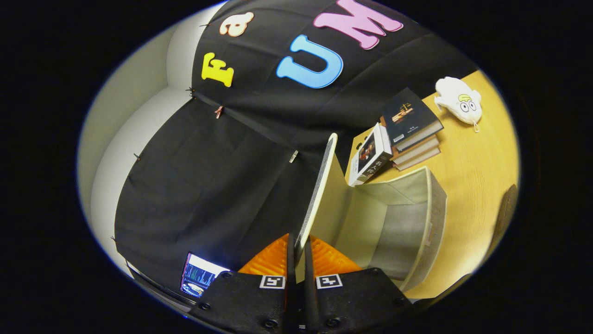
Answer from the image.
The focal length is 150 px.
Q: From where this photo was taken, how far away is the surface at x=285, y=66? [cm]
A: 61.5 cm
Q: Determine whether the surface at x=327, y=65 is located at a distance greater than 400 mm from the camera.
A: yes
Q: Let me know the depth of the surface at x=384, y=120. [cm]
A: 49.8 cm
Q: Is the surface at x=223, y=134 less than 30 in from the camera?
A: no
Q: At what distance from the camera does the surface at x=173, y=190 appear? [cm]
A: 80.1 cm
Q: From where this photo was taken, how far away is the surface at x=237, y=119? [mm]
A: 1095 mm
